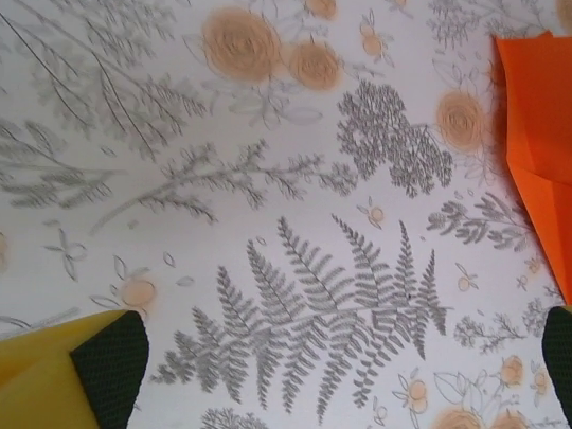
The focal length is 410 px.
(1) How far is the paper at [560, 143] from where the fingertips are (centimeters)?
Solution: approx 24.1 centimetres
